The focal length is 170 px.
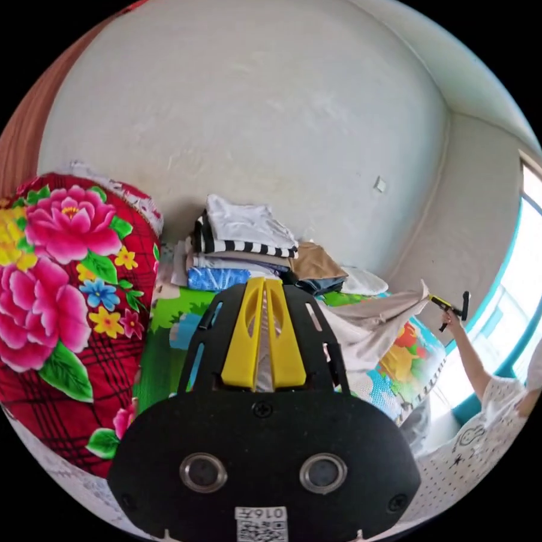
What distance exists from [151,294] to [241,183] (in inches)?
27.95

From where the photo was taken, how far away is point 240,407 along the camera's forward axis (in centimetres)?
4.4

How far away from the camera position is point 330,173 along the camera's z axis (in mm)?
978

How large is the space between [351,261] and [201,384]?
5.534 feet

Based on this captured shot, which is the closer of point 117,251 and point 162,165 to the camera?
point 117,251

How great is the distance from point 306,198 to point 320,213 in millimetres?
167

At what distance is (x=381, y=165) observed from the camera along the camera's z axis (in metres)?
1.047

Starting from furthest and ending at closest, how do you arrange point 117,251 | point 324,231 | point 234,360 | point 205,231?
point 324,231 → point 205,231 → point 117,251 → point 234,360

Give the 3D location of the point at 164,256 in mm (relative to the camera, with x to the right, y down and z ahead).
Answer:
(-534, -75, 749)

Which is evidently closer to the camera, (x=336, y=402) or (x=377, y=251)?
(x=336, y=402)

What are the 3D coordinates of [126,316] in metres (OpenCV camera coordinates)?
(-0.349, 0.108, 0.309)

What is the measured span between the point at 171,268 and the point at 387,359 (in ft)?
3.454

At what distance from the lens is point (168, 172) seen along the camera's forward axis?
670 millimetres

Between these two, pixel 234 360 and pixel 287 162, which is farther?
pixel 287 162

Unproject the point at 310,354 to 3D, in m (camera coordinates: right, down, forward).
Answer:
(0.018, 0.037, 0.069)

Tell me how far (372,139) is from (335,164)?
0.435 metres

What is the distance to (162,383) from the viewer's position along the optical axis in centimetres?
29.3

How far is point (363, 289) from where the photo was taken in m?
1.094

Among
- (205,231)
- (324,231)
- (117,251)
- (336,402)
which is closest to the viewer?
(336,402)

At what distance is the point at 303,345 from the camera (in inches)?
2.88

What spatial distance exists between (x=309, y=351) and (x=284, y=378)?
0.70 inches

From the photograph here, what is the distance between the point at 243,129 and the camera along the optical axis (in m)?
0.683

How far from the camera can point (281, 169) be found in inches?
34.48
